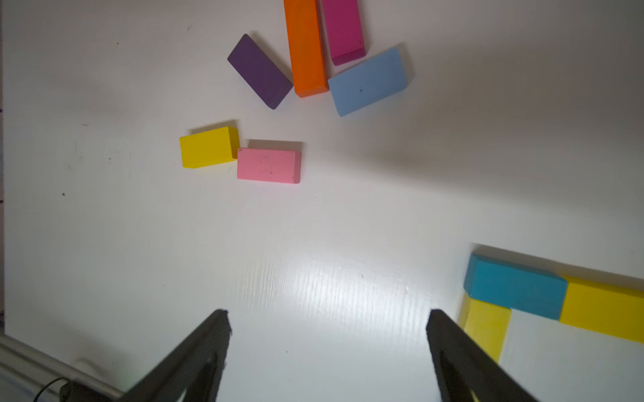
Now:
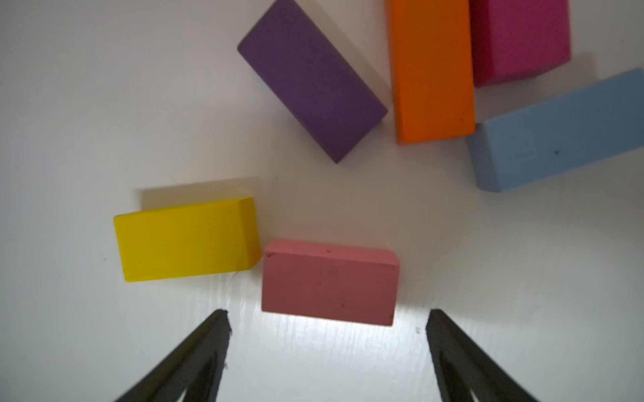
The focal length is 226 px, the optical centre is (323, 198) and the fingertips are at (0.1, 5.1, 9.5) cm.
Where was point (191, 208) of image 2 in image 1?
[208, 131]
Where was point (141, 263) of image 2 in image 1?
[190, 158]
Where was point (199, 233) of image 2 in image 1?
[211, 141]
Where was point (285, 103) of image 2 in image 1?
[248, 82]
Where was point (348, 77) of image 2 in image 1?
[271, 68]
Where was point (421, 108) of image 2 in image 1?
[301, 78]
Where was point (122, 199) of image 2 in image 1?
[182, 133]
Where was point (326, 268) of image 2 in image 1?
[264, 155]
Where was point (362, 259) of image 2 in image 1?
[279, 147]
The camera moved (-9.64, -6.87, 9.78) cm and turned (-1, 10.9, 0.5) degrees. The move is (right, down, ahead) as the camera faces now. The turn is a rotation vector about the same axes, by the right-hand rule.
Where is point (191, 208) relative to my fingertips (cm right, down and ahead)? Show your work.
Match in image 1: (208, 131)
Lens distortion: small, but non-square pixels can throw off triangulation
Estimated depth ≈ 9.8 cm
Right of the camera = (x - centre x) * depth / focal length = (191 - 323) * 9.8 / 226 = -5.7 cm
Down from the camera = (y - centre y) * depth / focal length = (208 - 198) * 9.8 / 226 = 0.4 cm
From the fingertips = (right, down, depth) - fingertips = (-5.7, 0.4, 9.8) - (0.1, 5.1, 9.5) = (-5.8, -4.7, 0.3) cm
Would the fingertips close on that exact spot? no
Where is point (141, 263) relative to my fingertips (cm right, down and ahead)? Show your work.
Match in image 1: (190, 158)
Lens distortion: small
Corrected for the turn = (190, 158) rotated by (1, -10.9, -0.5) degrees = (123, 149)
Parallax in y = 149 - 263 = -114 px
Pixels from centre = 149 - 198 = -49 px
Depth = (focal length * move down - pixels from centre * move ahead) / parallax = (226 * (-6.87) - (-49) * 9.78) / (-114) = (-1552.62 - (-479.22)) / (-114) = -1073.4 / (-114) = 9.4 cm
Right of the camera ≈ -7.6 cm
Down from the camera ≈ 2.5 cm
From the fingertips = (right, down, depth) - fingertips = (-7.6, 2.5, 9.4) - (0.1, 5.1, 9.5) = (-7.7, -2.6, -0.1) cm
Would the fingertips close on that exact spot? no
